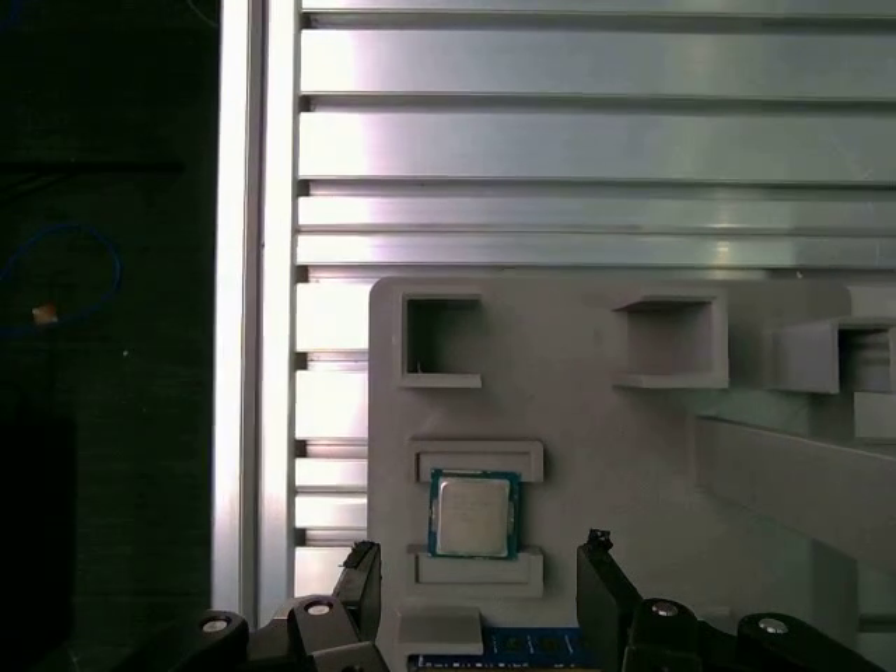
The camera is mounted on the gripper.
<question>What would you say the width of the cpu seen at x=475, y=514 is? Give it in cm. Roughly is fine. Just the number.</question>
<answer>4</answer>
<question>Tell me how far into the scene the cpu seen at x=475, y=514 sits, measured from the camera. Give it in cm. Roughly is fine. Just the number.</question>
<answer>23</answer>
